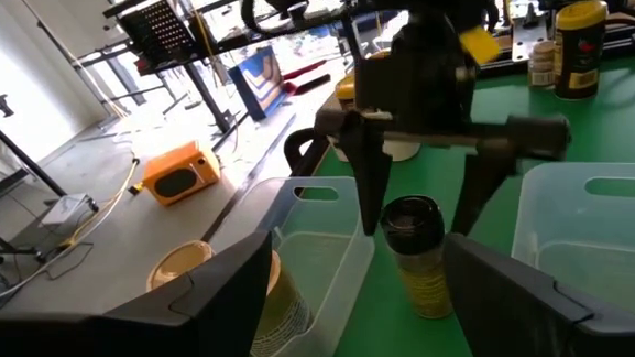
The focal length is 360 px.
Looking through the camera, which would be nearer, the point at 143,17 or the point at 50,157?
the point at 143,17

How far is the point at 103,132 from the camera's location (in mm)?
4257

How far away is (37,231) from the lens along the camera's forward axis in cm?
263.8

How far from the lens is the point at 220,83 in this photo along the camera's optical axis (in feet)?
10.714

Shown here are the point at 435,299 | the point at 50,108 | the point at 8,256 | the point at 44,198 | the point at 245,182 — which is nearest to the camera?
the point at 435,299

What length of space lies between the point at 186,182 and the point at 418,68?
2.444 metres

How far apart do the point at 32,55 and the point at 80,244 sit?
9.310ft

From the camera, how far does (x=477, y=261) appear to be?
0.273 ft

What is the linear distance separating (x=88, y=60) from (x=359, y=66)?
186.50 inches

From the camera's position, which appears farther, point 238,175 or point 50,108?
point 50,108

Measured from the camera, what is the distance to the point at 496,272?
75 mm

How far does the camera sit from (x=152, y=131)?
3746 millimetres

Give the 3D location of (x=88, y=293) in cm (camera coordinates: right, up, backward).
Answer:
(-125.7, -63.3, -195.5)

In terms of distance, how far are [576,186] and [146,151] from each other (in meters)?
3.575

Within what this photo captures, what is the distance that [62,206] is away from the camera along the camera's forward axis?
2.731 meters

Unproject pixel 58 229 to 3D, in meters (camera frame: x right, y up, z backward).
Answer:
(-1.848, -0.367, -2.558)

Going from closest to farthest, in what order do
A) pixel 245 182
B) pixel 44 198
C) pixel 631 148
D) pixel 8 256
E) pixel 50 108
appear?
pixel 631 148 < pixel 245 182 < pixel 8 256 < pixel 44 198 < pixel 50 108

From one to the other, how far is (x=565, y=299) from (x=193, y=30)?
303.9 centimetres

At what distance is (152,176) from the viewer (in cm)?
237.4

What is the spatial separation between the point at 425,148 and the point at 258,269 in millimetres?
443

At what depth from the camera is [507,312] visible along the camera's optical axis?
71 millimetres

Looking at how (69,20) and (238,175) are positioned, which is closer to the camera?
(238,175)

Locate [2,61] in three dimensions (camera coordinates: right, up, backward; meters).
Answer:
(-3.271, 1.217, -3.775)
